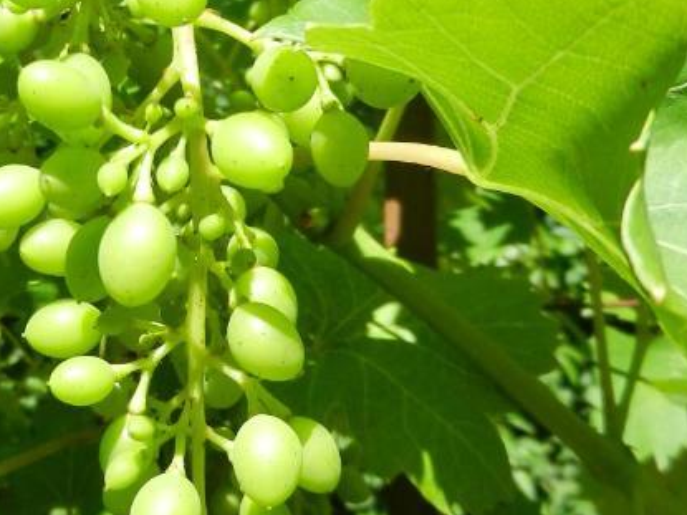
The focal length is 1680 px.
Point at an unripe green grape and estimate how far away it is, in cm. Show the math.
Location: (138, 255)
Edge pixels: (128, 307), (146, 204)
Apparent span = √((146 − 128)² + (307 − 204)²) = 105 px
Physical span ≈ 1.6 cm
Depth = focal length × physical span ÷ apparent span = 1680 × 1.6 ÷ 105 = 25.6 cm
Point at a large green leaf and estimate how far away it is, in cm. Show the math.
Location: (538, 78)
Edge pixels: (317, 25), (648, 115)
Apparent span = √((648 − 317)² + (115 − 25)²) = 343 px
Physical span ≈ 4.7 cm
Depth = focal length × physical span ÷ apparent span = 1680 × 4.7 ÷ 343 = 23.0 cm
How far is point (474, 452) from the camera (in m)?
0.346
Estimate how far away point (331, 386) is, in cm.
36.0
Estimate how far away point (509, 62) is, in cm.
22.9
